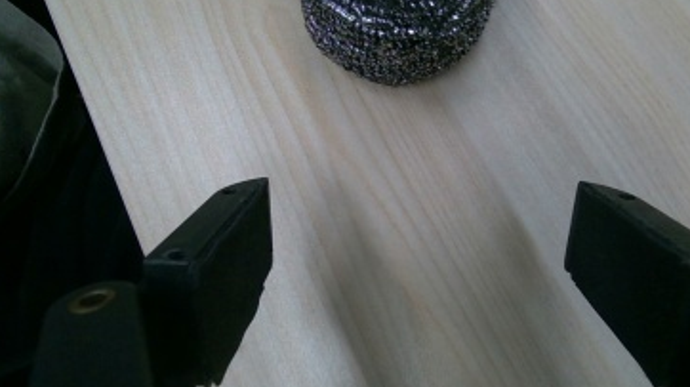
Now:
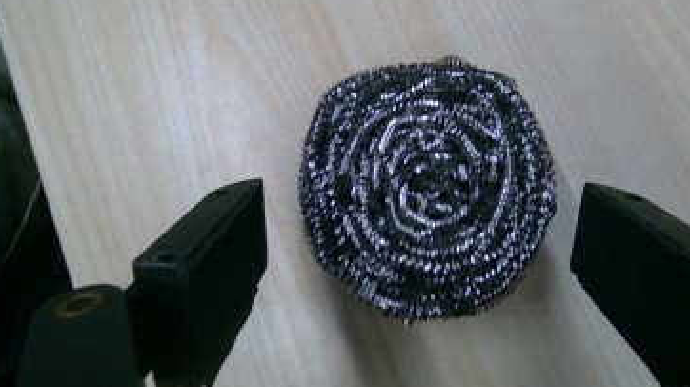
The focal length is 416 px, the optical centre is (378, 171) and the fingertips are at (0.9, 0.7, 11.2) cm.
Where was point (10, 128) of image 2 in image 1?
[14, 77]
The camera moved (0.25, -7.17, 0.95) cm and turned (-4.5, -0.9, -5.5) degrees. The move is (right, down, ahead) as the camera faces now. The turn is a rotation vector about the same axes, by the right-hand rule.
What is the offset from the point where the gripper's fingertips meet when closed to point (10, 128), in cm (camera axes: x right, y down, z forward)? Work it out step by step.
In image 1: (14, 77)
Lens distortion: small
Corrected for the turn = (14, 77) rotated by (4.5, 0.9, 5.5) degrees = (29, 9)
Shift in y = 9 − 128 = -119 px
Pixels from centre = 9 − 171 = -162 px
Depth = (focal length × move down − pixels from centre × move ahead) ÷ shift = (416 × (-7.17) − (-162) × 0.95) ÷ (-119) = (-2982.72 − (-153.9)) ÷ (-119) = -2828.82 ÷ (-119) = 23.8 cm
Right of the camera ≈ -21.3 cm
Down from the camera ≈ -2.5 cm
From the fingertips = (right, down, depth) − fingertips = (-21.3, -2.5, 23.8) − (0.9, 0.7, 11.2) = (-22.2, -3.2, 12.6) cm
Between the fingers? no
